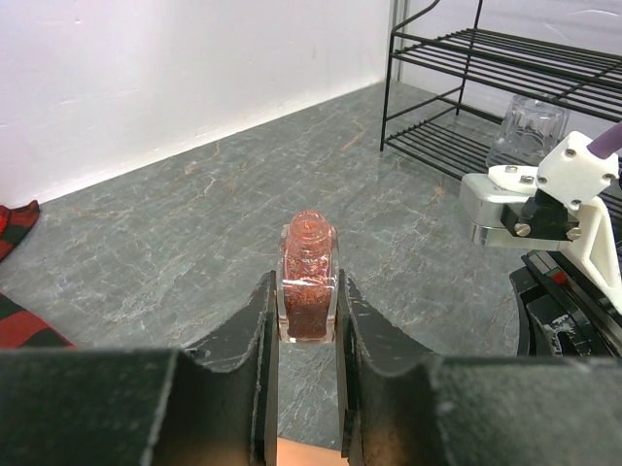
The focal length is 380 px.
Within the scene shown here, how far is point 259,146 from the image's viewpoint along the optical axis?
0.612 metres

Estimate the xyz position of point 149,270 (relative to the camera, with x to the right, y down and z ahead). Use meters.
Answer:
(-0.180, 0.039, 0.408)

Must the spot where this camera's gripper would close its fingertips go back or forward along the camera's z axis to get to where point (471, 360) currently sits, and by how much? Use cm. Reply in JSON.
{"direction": "back", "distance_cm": 11.4}

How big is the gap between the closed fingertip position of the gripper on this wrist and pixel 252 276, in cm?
25.7

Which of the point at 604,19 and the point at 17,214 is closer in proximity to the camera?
the point at 17,214

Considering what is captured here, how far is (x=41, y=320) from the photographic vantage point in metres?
0.314

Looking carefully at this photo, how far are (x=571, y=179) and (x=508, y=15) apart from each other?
0.662m

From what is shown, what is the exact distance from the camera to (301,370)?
7.1 cm

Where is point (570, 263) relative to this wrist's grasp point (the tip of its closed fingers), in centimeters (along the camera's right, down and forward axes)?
(12.4, -0.4, 3.2)

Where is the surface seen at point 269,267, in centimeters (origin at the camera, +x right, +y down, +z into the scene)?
(-4.9, 3.6, 40.6)

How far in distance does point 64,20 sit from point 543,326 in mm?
582

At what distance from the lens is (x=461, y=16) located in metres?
0.701

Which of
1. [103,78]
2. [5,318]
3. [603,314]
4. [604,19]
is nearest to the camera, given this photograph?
[603,314]

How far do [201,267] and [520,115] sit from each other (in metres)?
0.414

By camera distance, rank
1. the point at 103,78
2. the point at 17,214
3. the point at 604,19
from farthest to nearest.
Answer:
the point at 604,19, the point at 103,78, the point at 17,214

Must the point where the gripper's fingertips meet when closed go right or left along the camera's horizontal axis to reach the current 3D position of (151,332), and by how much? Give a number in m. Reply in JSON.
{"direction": "left", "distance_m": 0.150}

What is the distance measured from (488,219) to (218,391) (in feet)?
0.505

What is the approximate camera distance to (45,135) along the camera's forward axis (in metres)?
0.498

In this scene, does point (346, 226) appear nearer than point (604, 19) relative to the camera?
Yes

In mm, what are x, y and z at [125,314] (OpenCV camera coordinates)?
(-184, 78, 366)

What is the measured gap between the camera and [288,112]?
708 mm

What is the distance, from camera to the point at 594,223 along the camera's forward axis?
144 mm

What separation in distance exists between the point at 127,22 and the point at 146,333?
1.350 feet

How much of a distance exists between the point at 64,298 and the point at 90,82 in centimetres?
29.9

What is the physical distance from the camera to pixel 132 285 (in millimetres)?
393

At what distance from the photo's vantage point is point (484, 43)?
1.762ft

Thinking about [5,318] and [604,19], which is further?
[604,19]
